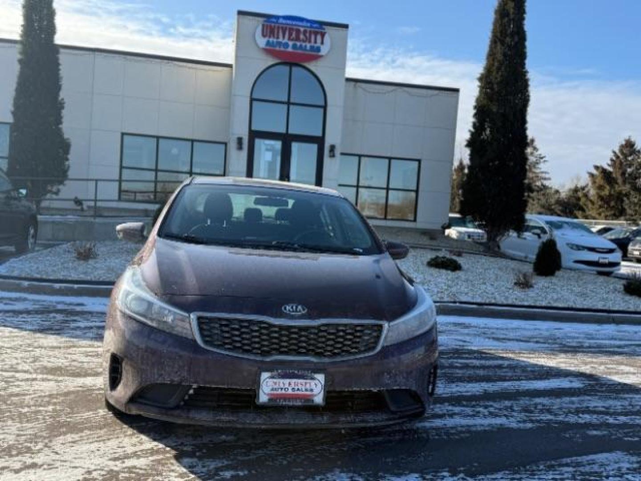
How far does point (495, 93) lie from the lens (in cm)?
1614

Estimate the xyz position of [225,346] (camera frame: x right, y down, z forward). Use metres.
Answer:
(-0.50, 0.56, 3.14)

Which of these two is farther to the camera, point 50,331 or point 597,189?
point 597,189

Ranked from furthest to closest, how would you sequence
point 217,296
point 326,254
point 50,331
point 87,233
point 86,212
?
point 86,212 > point 87,233 > point 50,331 > point 326,254 > point 217,296

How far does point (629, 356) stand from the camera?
6.77m

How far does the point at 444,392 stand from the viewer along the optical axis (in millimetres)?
4844

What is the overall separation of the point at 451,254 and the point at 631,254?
13.4 metres

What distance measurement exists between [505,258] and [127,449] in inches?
519

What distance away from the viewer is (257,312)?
10.5 feet

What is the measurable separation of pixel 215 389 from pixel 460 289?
7.81 meters

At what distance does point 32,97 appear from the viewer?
56.4 ft

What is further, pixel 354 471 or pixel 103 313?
pixel 103 313

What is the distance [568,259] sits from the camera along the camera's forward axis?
14367 mm

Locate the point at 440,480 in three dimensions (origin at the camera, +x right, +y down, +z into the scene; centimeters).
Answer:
(66, 132, 325)

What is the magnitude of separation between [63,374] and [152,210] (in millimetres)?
15076

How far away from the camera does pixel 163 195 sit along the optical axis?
1995 cm

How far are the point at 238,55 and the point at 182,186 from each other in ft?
45.6

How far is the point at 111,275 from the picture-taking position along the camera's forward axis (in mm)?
9609

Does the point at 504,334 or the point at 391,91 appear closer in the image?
the point at 504,334

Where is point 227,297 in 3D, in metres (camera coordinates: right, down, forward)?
(-0.51, 0.31, 3.26)

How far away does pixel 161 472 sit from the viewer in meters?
3.14

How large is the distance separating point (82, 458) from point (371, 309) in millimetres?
1799

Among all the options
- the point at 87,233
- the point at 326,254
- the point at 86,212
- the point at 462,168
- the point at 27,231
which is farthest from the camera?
the point at 462,168
